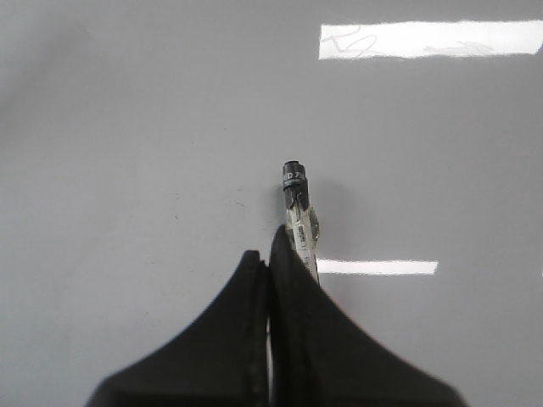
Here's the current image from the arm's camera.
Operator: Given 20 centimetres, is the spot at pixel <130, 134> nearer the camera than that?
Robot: no
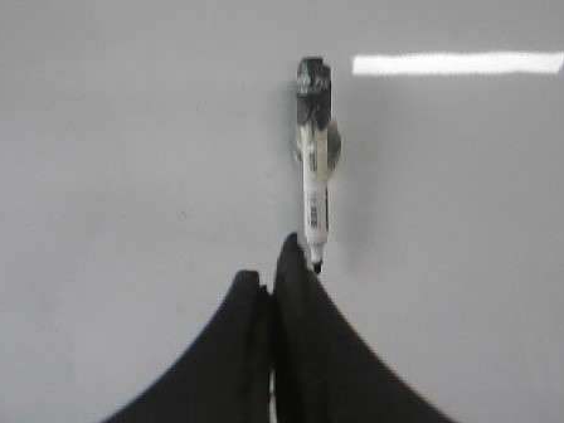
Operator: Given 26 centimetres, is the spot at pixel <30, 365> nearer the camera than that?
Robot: no
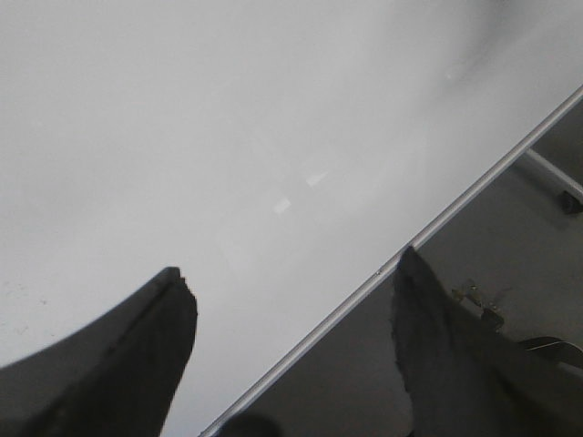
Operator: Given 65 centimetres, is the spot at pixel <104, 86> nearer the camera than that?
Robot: yes
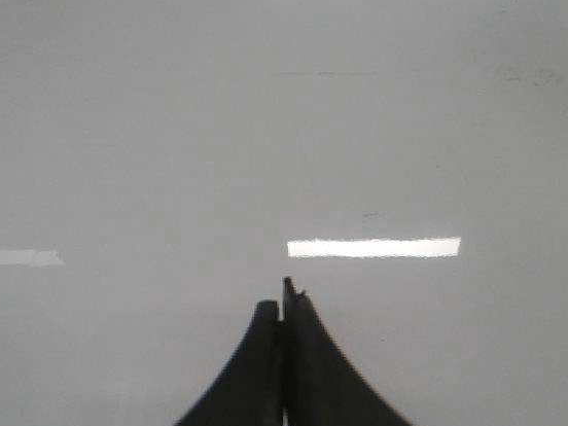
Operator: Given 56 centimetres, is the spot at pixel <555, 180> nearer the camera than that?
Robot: yes
